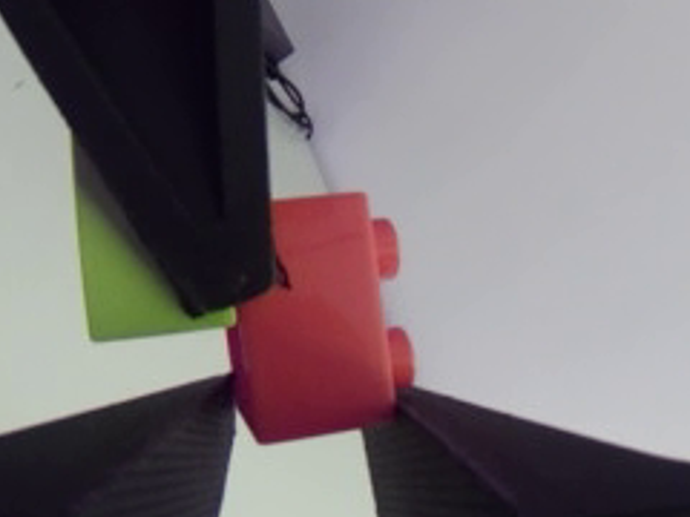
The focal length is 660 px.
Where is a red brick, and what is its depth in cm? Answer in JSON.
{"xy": [323, 323], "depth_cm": 9.3}
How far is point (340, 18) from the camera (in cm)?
98.3
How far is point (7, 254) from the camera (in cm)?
32.4
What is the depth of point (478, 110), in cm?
78.8
